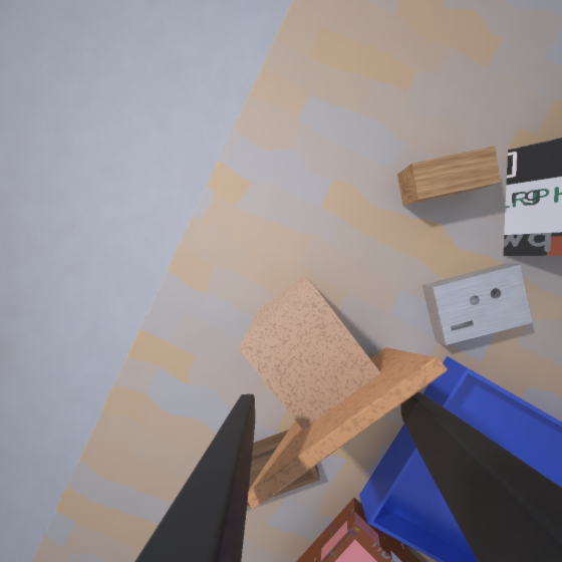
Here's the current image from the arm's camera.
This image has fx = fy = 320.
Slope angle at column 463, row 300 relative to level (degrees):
0 degrees
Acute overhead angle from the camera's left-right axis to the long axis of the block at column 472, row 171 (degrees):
12 degrees
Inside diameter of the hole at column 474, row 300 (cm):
0.8 centimeters
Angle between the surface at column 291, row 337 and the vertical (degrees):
90 degrees
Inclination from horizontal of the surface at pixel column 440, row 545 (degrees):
90 degrees
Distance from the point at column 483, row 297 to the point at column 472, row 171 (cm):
9.7 centimeters
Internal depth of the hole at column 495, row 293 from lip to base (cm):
0.9 centimeters
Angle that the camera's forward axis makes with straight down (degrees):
5 degrees
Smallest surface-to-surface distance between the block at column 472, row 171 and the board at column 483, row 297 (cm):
6.5 centimeters
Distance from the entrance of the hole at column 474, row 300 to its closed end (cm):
0.6 centimeters
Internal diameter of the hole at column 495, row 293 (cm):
0.8 centimeters
